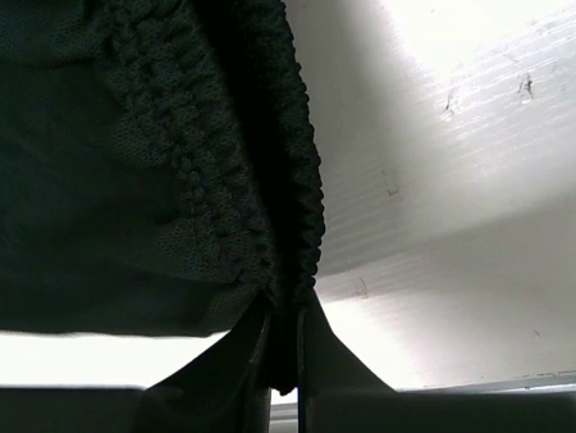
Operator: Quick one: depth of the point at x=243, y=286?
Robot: 186mm
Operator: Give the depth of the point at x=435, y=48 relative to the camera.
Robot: 143mm
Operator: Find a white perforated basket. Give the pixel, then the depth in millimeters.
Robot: not visible
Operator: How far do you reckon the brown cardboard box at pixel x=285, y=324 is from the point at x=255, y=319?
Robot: not in view
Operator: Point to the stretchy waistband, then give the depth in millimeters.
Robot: x=247, y=183, 157mm
